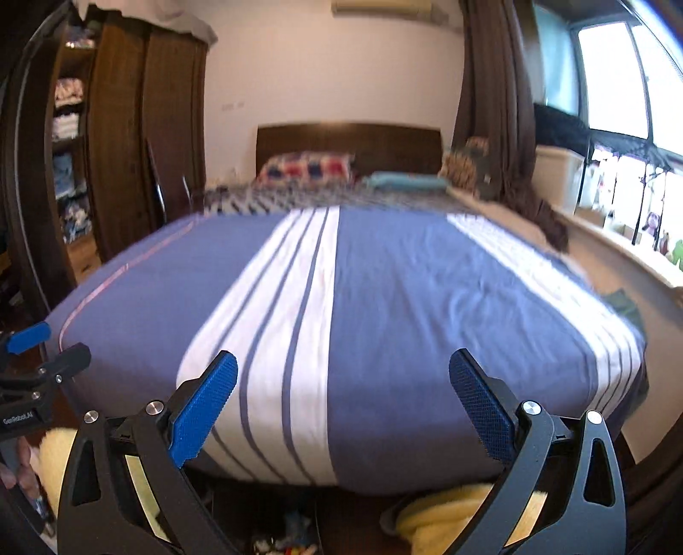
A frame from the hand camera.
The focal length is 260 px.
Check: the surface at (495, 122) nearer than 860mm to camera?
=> No.
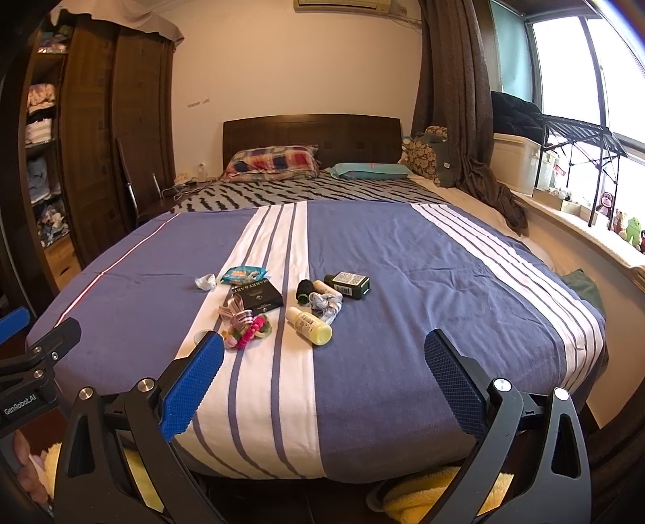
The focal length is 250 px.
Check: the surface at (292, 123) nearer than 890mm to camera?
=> No.
